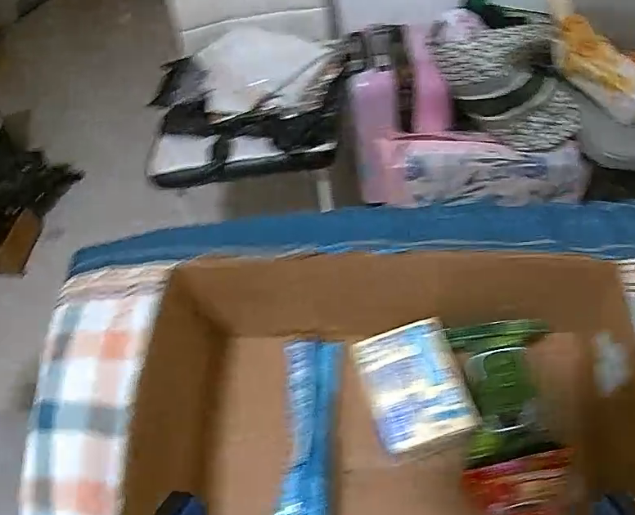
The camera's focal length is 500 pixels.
[request] Find the distance between the pale blue-and-cream pack at (417,385) and the camera.
[A] 8.9 inches [B] 13.9 inches [C] 5.8 inches
[reply] [B]
[request] Find the distance between the green packet at (503,385) and the camera.
[A] 33.2 inches [B] 13.2 inches [C] 20.9 inches
[reply] [B]
[request] Find the distance between pixel (19,287) and the camera.
[A] 62.4 inches [B] 29.8 inches
[reply] [A]
[request] Find the distance between the blue packet at (311,434) and the camera.
[A] 14.2 inches [B] 21.2 inches [C] 31.8 inches
[reply] [A]
[request] Find the distance between pixel (431,135) and the camera.
[A] 96.9 inches [B] 44.5 inches [C] 20.5 inches
[reply] [B]
